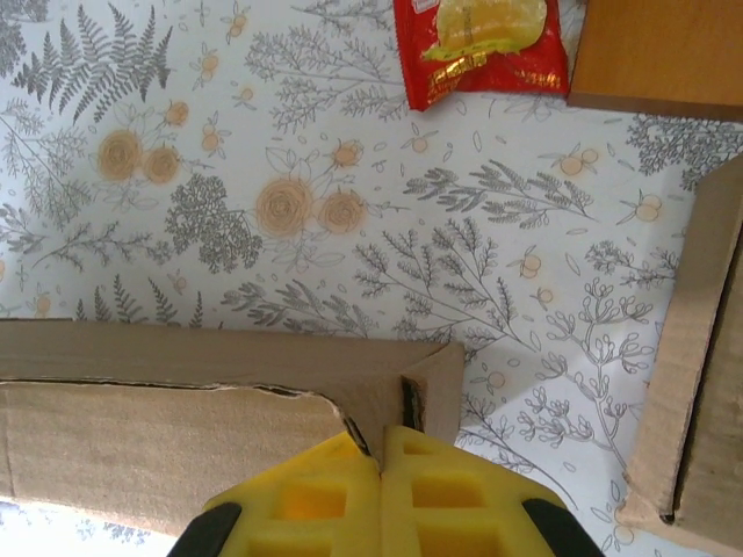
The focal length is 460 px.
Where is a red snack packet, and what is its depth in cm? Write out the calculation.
Position in the image: (482, 40)
Opposite edges: (400, 56), (559, 38)
Span in the image = sqrt((559 - 400)**2 + (56 - 38)**2) = 160 px
Actual span ~ 9.0 cm
Distance = focal length * actual span / span in the image = 460 * 9.0 / 160 = 25.9 cm
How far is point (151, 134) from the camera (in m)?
0.337
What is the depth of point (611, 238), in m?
0.249
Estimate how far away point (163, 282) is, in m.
0.321
